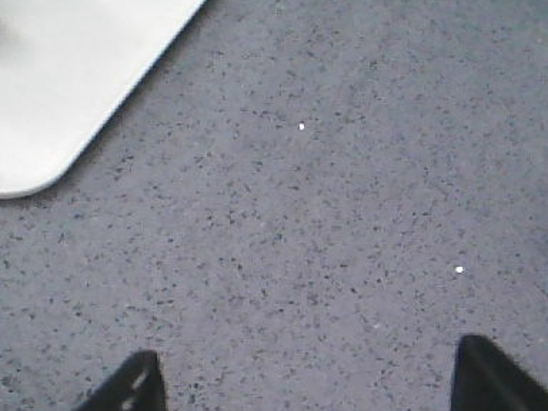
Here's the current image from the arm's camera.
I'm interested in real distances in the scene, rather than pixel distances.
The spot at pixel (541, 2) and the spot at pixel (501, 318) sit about 28.8cm from each other.
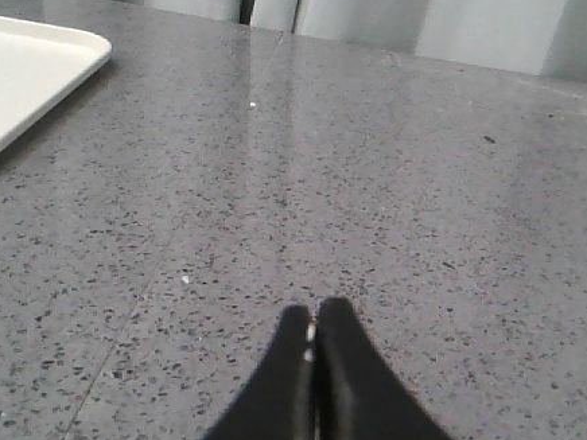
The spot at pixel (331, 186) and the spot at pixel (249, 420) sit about 27.3cm from each other.
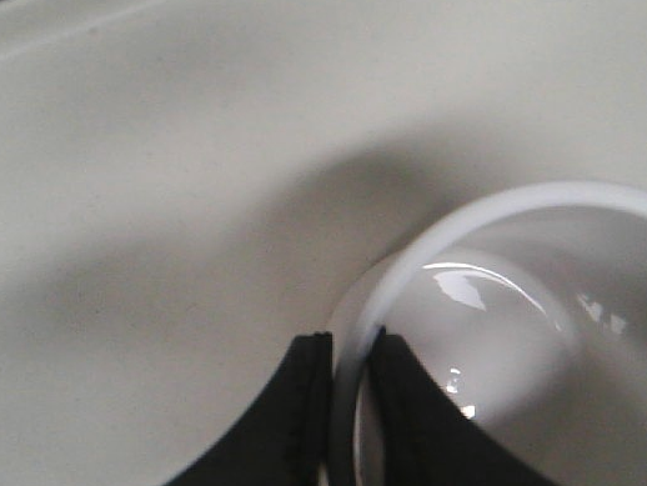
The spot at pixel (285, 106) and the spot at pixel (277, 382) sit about 11.2cm from each other.
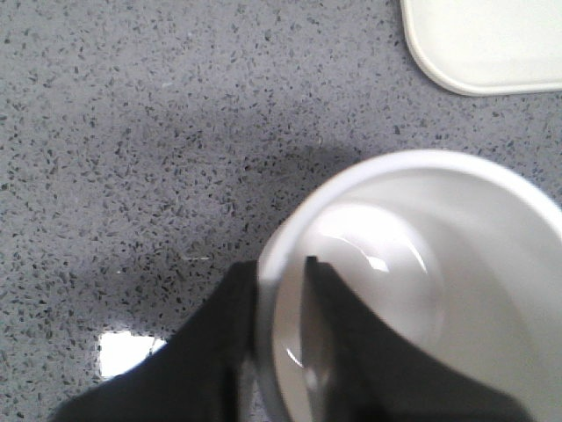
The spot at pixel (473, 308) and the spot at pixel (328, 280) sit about 7.9cm from each other.
